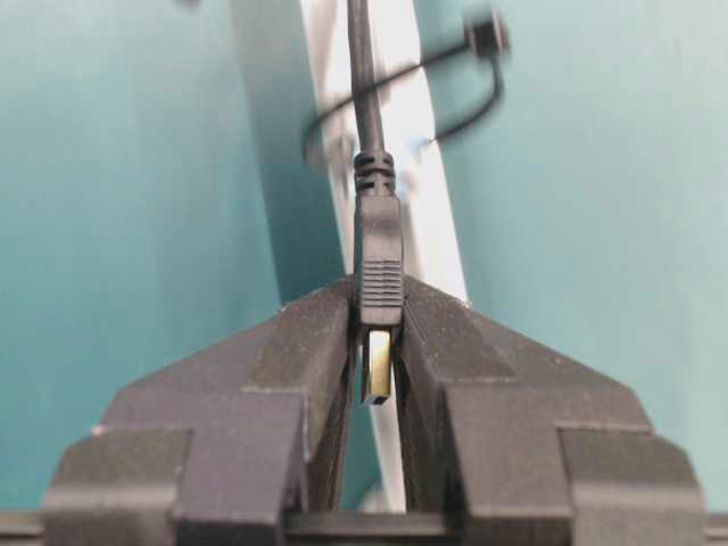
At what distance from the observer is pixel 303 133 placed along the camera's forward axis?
0.215 metres

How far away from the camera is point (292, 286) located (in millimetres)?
212

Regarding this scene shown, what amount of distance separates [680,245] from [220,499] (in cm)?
18.7

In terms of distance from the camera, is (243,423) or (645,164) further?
(645,164)

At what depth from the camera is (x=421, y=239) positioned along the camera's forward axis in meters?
0.193

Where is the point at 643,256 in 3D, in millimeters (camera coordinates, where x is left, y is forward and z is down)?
(-86, 214, -3)

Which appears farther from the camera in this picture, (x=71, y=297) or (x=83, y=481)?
(x=71, y=297)

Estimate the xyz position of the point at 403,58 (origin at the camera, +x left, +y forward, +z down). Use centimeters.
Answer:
(-1.5, 20.6, -6.0)

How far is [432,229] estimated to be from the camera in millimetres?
194

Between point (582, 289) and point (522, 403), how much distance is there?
0.145 m

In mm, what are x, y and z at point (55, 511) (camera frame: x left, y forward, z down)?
(26, 64, 21)

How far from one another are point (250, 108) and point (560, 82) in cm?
9.3

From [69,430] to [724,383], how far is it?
0.191 meters

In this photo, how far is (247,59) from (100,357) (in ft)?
0.323

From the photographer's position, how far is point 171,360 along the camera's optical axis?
0.212 metres

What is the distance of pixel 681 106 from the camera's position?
0.710ft

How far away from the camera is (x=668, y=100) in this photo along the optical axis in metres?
0.217

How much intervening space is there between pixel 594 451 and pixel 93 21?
202 millimetres

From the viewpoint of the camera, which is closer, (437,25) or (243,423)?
(243,423)

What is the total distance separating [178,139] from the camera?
0.216 metres

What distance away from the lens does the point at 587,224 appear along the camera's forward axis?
215 millimetres
